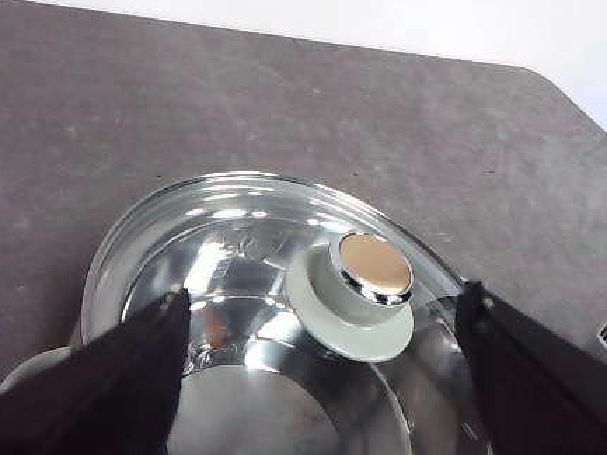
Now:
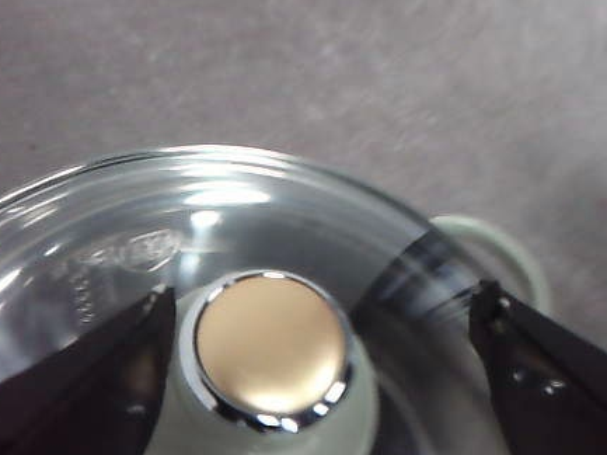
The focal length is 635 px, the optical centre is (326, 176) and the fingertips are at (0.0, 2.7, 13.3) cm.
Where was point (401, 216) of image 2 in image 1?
[433, 266]
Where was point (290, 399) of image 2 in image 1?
[382, 290]
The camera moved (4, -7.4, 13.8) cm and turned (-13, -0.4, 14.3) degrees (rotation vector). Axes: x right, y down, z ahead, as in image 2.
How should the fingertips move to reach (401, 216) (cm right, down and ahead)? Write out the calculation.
In image 1: (433, 266)
Lens distortion: small
Corrected for the turn = (433, 266) rotated by (13, 0.4, -14.3) degrees = (438, 93)
Shift in y = 93 − 216 = -123 px
Pixels from centre = 93 − 176 = -83 px
Depth = (focal length × move down − pixels from centre × move ahead) / shift = (635 × (-7.4) − (-83) × 13.8) / (-123) = (-4699 − (-1145.4)) / (-123) = -3553.6 / (-123) = 28.9 cm
Right of the camera = (x − centre x) × depth / focal length = (401 − 326) × 28.9 / 635 = 3.4 cm
Down from the camera = (y − centre y) × depth / focal length = (216 − 176) × 28.9 / 635 = 1.8 cm
Offset = (right, down, depth) − fingertips = (3.4, 1.8, 28.9) − (0.0, 2.7, 13.3) = (3.4, -0.9, 15.6) cm
Between the fingers? no
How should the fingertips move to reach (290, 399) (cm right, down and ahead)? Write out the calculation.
In image 1: (382, 290)
Lens distortion: small
Corrected for the turn = (382, 290) rotated by (13, 0.4, -14.3) degrees = (394, 129)
Shift in y = 129 − 399 = -270 px
Pixels from centre = 129 − 176 = -47 px
Depth = (focal length × move down − pixels from centre × move ahead) / shift = (635 × (-7.4) − (-47) × 13.8) / (-270) = (-4699 − (-648.6)) / (-270) = -4050.4 / (-270) = 15.0 cm
Right of the camera = (x − centre x) × depth / focal length = (290 − 326) × 15.0 / 635 = -0.9 cm
Down from the camera = (y − centre y) × depth / focal length = (399 − 176) × 15.0 / 635 = 5.3 cm
Offset = (right, down, depth) − fingertips = (-0.9, 5.3, 15.0) − (0.0, 2.7, 13.3) = (-0.9, 2.6, 1.7) cm
Between the fingers? no
